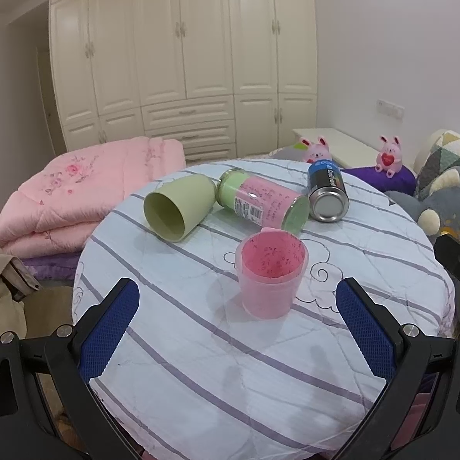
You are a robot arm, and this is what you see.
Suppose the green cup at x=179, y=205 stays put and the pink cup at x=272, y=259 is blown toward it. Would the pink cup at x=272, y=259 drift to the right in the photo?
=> no
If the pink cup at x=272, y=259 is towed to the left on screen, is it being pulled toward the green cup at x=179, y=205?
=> yes
